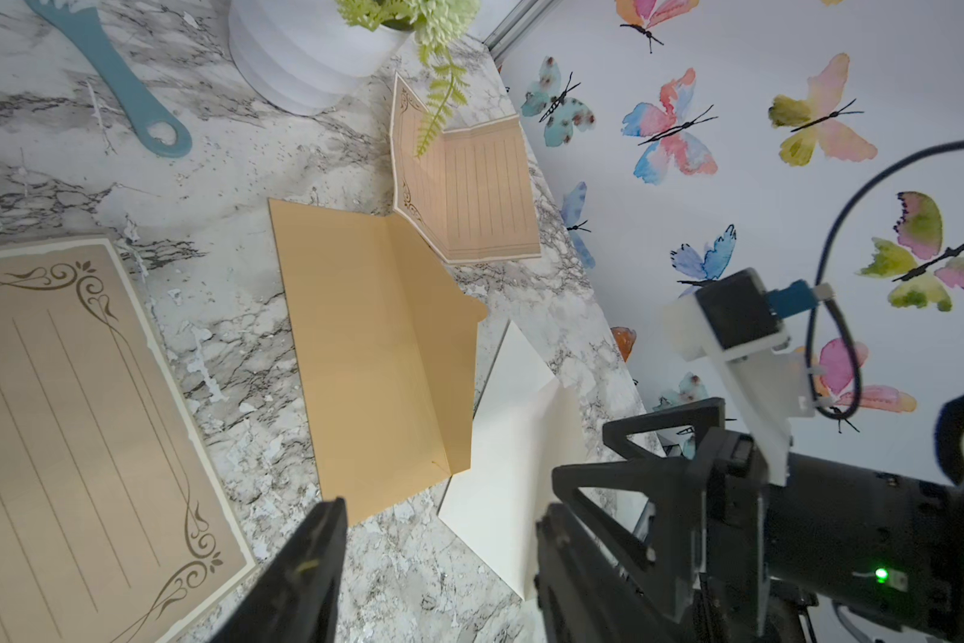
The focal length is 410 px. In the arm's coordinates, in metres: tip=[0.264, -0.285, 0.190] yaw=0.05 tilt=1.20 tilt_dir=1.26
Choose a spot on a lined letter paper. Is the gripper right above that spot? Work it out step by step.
Lined letter paper: at (8, 421)
Spot straight below the gripper: (201, 548)
Error right in the image ≈ -0.091 m
Error up in the image ≈ 0.042 m
Image right, in the arm's axes = (cos(yaw), sin(yaw)) = (cos(0.05), sin(0.05)) = (0.999, 0.050)
Image up, in the arm's axes = (-sin(yaw), cos(yaw)) = (-0.050, 0.999)
Move = error right × image right + error up × image up = -0.091 × (0.999, 0.050) + 0.042 × (-0.050, 0.999) = (-0.093, 0.037) m
Goal = tip + move = (0.264, -0.285) + (-0.093, 0.037) = (0.171, -0.248) m
Length of the move = √((-0.093)² + 0.037²) = 0.100 m
Lined up (within 0.02 m)? 0.100 ≥ 0.02, so no
